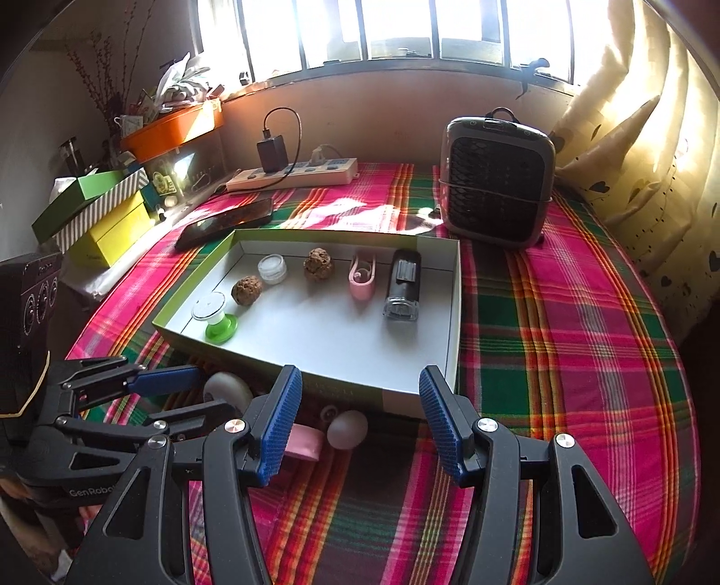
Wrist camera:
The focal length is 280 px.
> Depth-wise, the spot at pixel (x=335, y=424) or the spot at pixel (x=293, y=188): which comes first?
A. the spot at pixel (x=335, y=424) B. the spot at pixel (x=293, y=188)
A. the spot at pixel (x=335, y=424)
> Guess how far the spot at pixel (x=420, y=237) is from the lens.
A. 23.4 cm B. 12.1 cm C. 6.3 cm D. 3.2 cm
A. 23.4 cm
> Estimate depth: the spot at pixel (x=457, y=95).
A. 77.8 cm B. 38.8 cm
B. 38.8 cm
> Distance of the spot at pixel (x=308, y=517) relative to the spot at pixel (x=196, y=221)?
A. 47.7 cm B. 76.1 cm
A. 47.7 cm
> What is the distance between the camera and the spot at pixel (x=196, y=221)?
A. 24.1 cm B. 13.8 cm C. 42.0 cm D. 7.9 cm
C. 42.0 cm
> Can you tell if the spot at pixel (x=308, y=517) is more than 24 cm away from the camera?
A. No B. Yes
A. No
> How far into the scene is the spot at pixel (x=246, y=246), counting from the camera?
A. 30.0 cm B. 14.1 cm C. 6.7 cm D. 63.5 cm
A. 30.0 cm
